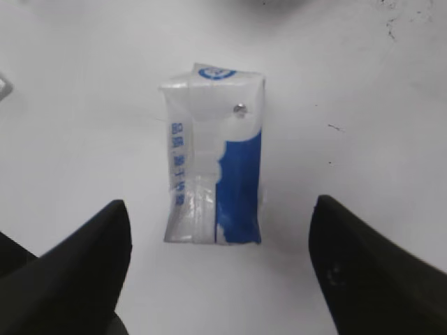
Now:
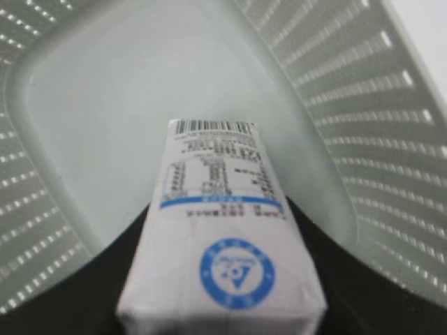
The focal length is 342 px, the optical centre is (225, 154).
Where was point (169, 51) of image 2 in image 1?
out of view
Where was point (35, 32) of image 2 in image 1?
out of view
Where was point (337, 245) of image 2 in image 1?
on the gripper
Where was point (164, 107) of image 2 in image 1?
out of view
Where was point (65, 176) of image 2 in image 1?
out of view
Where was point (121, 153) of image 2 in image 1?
out of view
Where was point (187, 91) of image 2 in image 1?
out of view
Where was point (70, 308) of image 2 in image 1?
on the gripper
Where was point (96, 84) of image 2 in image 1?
out of view
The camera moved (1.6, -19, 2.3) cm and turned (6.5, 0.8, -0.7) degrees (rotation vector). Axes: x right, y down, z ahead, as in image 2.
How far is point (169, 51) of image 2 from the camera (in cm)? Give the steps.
Match in image 1: out of view, so can't triangulate
Estimated depth ≈ 16.3 cm
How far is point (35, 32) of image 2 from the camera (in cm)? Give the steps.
Match in image 1: out of view, so can't triangulate
Estimated depth ≈ 15.9 cm
